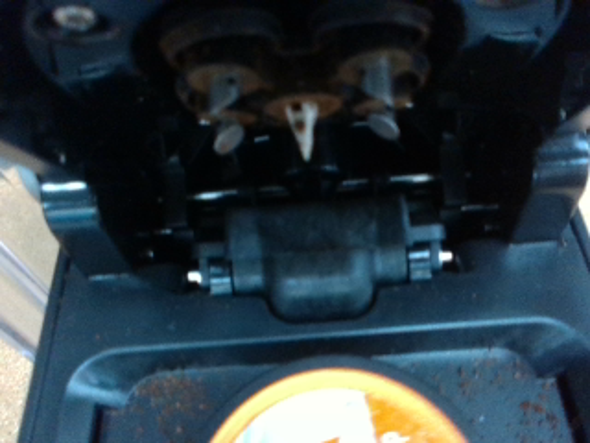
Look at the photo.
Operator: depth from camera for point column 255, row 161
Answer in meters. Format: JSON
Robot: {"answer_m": 0.142}
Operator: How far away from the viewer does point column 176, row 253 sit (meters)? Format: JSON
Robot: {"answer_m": 0.139}
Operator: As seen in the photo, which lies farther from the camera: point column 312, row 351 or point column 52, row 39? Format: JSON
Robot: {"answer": "point column 312, row 351"}
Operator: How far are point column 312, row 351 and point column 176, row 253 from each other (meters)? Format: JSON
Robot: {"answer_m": 0.043}
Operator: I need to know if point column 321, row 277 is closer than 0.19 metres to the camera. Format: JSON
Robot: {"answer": true}
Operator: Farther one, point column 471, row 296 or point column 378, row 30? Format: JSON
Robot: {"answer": "point column 471, row 296"}
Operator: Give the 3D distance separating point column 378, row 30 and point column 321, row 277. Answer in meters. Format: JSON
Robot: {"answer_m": 0.062}
